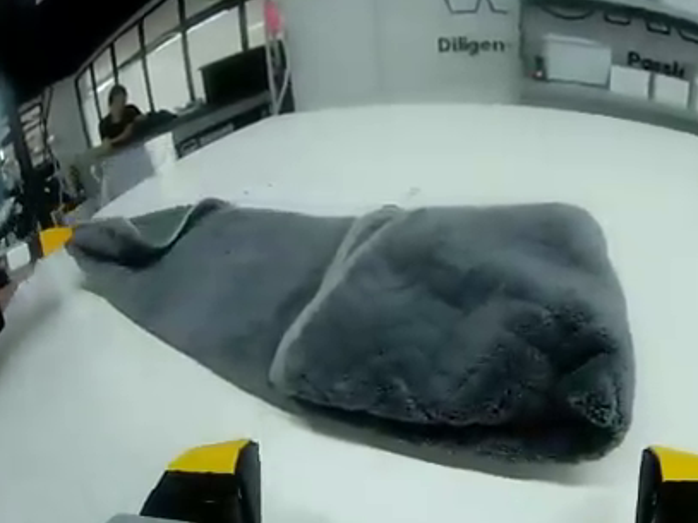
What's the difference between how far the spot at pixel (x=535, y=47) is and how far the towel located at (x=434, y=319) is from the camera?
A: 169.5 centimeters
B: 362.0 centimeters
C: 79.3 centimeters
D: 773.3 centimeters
A
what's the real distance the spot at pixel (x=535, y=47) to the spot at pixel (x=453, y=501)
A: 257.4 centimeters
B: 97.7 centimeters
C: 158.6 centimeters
A
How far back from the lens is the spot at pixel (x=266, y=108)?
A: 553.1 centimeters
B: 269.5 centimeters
B
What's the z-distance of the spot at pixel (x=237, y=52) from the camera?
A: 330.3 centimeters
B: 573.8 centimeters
A
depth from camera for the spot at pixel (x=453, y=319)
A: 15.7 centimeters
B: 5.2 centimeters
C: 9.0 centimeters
A
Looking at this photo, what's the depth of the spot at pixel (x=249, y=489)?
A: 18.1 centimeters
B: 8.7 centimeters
B
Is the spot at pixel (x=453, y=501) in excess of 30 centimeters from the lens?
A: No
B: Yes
A
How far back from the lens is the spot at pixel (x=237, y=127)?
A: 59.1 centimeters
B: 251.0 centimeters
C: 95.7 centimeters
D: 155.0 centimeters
B
